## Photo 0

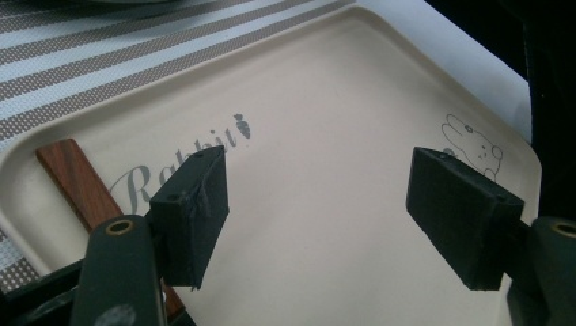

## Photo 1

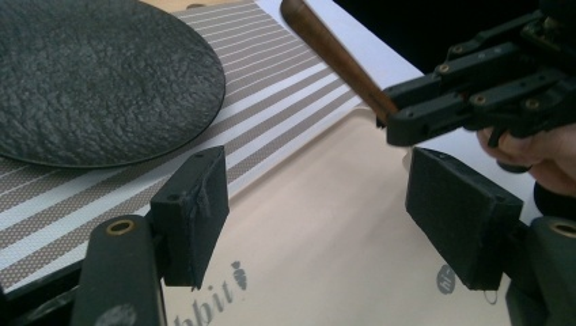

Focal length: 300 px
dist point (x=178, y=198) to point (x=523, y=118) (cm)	17.8
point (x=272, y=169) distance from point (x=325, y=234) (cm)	7.2
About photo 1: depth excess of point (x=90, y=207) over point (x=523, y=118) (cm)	4.3
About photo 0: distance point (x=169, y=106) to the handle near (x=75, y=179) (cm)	7.0
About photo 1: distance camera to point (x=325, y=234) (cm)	25.0
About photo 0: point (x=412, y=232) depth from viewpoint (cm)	20.5
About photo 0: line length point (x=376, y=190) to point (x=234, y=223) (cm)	10.9
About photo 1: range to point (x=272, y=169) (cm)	26.0
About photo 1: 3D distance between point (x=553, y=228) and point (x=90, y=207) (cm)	23.7
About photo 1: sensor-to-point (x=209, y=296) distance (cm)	19.2
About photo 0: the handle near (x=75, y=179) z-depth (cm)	13.2
